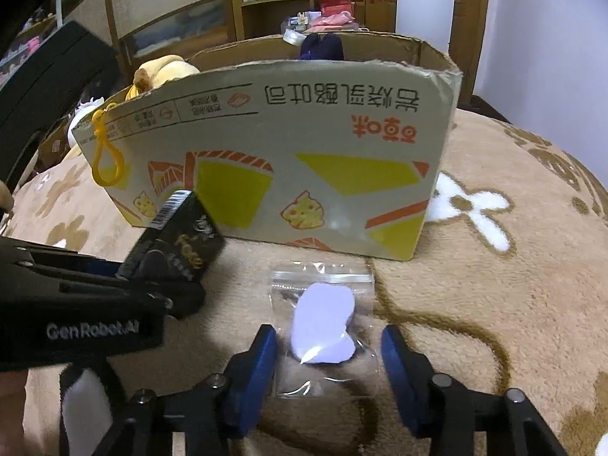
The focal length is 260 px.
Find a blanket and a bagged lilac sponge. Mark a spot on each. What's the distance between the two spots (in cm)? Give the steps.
Blanket: at (540, 279), depth ≈ 13.2 cm
Bagged lilac sponge: at (323, 324), depth ≈ 11.8 cm
Difference across the image ≈ 14.6 cm
Depth difference = 13.2 − 11.8 = 1.4 cm
Total distance = √(difference across the image² + depth difference²) = √(14.6² + 1.4²) = 14.7 cm
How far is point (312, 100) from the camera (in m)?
0.081
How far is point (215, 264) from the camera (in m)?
0.156
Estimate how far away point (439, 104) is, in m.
0.072
